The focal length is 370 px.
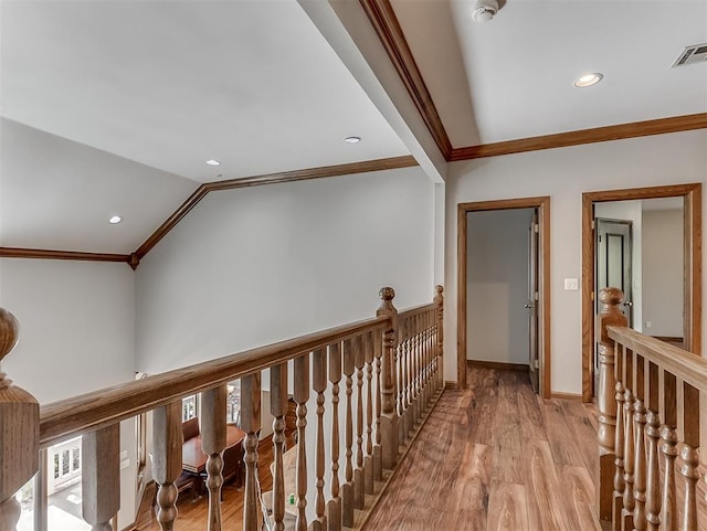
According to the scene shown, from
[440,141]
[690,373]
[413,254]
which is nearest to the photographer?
[690,373]

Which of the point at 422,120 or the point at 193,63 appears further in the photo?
the point at 422,120

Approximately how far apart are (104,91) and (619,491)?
3736mm

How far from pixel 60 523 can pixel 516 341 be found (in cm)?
595

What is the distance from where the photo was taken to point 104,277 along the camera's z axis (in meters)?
5.60

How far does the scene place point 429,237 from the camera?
13.1 ft

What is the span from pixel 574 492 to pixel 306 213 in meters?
3.71

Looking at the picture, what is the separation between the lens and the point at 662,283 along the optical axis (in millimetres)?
6246

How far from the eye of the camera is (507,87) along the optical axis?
2586 mm

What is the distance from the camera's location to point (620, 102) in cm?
283

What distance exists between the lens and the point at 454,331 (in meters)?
3.80

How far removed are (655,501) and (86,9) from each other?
3124 millimetres

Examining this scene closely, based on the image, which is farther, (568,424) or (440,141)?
(440,141)

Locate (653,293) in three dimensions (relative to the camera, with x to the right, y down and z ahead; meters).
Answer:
(5.07, 0.47, 6.30)

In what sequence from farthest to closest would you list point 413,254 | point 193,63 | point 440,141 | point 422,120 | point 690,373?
point 413,254, point 440,141, point 422,120, point 193,63, point 690,373

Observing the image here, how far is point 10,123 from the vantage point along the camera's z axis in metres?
3.12

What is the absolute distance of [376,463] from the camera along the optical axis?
6.55 ft

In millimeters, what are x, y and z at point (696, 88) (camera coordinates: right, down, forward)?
(2417, -1246, 2627)

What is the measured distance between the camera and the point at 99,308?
5.55m

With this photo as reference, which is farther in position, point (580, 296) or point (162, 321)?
point (162, 321)

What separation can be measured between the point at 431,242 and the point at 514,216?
1623 millimetres

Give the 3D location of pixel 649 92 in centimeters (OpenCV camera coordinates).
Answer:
(212, -124, 267)

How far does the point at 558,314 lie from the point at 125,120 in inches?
166
